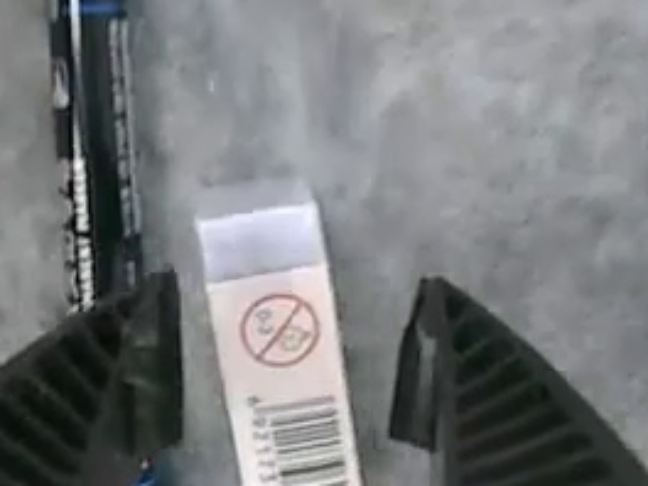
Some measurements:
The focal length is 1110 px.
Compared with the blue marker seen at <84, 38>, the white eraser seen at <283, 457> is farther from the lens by 2.2 centimeters.
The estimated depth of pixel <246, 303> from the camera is 15.2 centimeters.
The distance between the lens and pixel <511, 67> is 15.6 centimeters.
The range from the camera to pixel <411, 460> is 17.4 centimeters.
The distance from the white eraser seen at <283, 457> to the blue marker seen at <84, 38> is 6.4 centimeters.
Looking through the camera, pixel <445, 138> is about 15.8 centimeters away.
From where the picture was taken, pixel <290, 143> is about 15.4 centimeters away.
